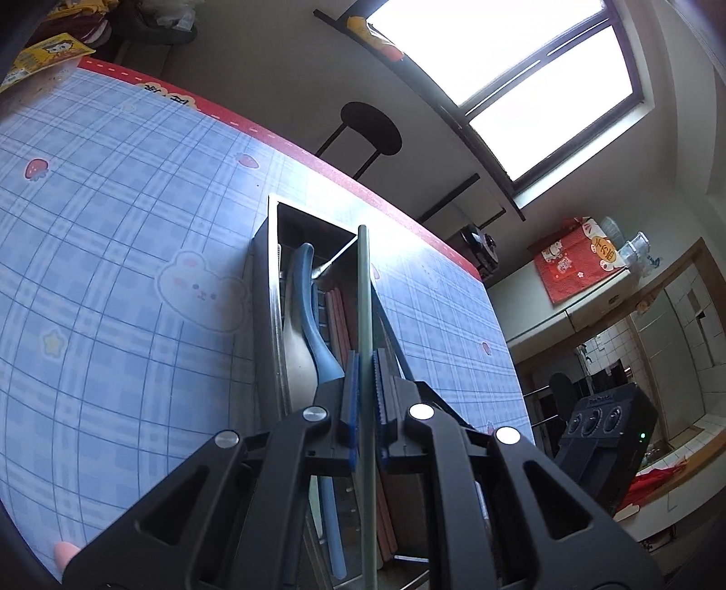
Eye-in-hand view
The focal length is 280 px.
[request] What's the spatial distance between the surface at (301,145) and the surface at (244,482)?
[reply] Estimated: 1.16 m.
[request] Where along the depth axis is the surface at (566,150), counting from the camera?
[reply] Close to 1.22 m.
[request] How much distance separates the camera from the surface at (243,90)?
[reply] 0.76 m or so.
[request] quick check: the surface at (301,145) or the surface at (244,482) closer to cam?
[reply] The surface at (244,482) is the nearer one.
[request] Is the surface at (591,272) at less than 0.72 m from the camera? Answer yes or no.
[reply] no
